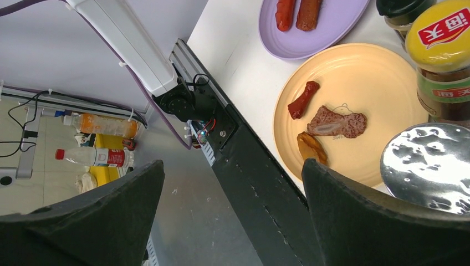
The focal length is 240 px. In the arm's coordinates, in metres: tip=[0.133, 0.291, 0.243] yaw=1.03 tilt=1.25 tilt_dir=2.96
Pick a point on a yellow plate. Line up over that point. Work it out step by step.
Yellow plate: pixel (363, 74)
Going straight down, the gripper lands at: (364, 174)
Gap right in the image: about 0.015 m
Gap up in the image: about 0.131 m
Image right, in the arm's axes = (cos(yaw), sin(yaw)) = (cos(1.03), sin(1.03)) = (0.515, 0.857)
Image up, in the arm's axes = (-sin(yaw), cos(yaw)) = (-0.857, 0.515)
Move = gap right * image right + gap up * image up = 0.015 * (0.515, 0.857) + 0.131 * (-0.857, 0.515) = (-0.105, 0.080) m
Goal = tip + move = (0.133, 0.291) + (-0.105, 0.080) = (0.028, 0.371) m
Distance to move = sqrt((-0.105)^2 + 0.080^2) = 0.132 m
Lined up already (within 0.02 m)? 0.132 >= 0.02, so no
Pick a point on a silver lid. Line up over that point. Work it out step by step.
Silver lid: pixel (425, 162)
Going straight down, the gripper lands at: (364, 174)
Gap right in the image: about 0.084 m
Gap up in the image: about 0.000 m
Image right, in the arm's axes = (cos(yaw), sin(yaw)) = (cos(1.03), sin(1.03)) = (0.515, 0.857)
Image up, in the arm's axes = (-sin(yaw), cos(yaw)) = (-0.857, 0.515)
Move = gap right * image right + gap up * image up = 0.084 * (0.515, 0.857) + 0.000 * (-0.857, 0.515) = (0.043, 0.072) m
Goal = tip + move = (0.133, 0.291) + (0.043, 0.072) = (0.176, 0.363) m
Distance to move = sqrt(0.043^2 + 0.072^2) = 0.084 m
Lined up already (within 0.02 m)? 0.084 >= 0.02, so no
